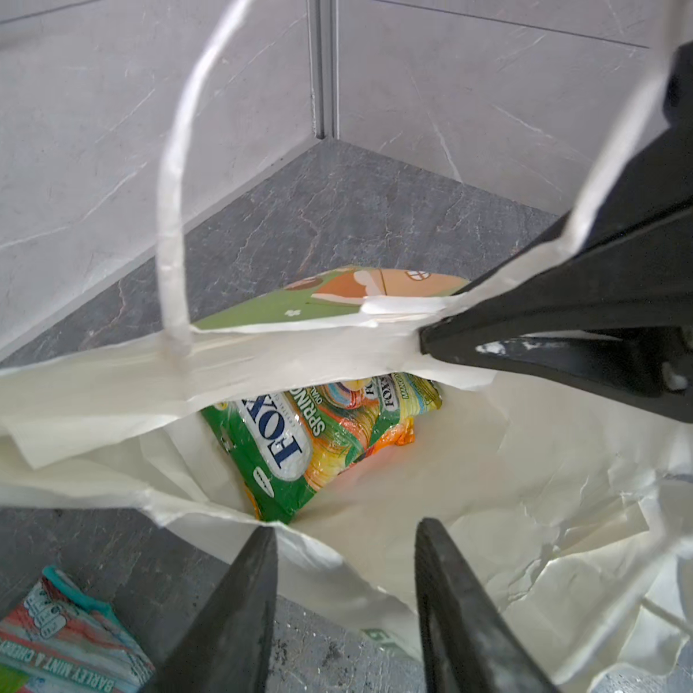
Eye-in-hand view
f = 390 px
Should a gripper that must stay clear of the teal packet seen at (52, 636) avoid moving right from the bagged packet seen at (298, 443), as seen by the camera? no
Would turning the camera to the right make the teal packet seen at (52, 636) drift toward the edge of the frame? yes
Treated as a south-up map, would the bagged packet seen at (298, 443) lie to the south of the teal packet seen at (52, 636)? yes
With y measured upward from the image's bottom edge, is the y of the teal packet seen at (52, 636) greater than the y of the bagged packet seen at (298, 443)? no
